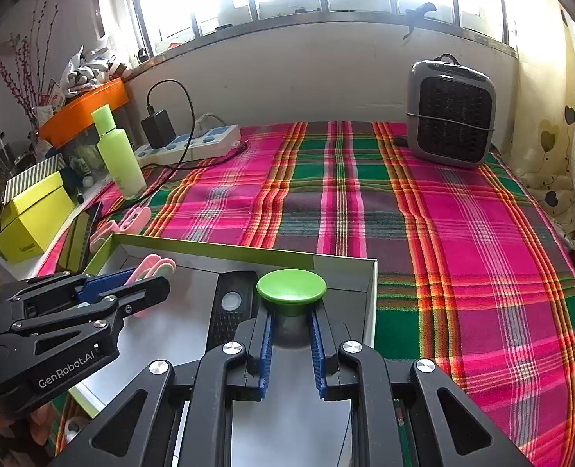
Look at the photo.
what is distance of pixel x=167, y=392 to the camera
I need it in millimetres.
54 mm.
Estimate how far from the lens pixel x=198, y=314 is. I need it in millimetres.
160 mm.
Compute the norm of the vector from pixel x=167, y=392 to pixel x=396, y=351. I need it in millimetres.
124 mm.
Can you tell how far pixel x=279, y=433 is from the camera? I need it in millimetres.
98 mm.
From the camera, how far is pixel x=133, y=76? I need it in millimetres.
424 mm.
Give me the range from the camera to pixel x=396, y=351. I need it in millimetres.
121 mm.
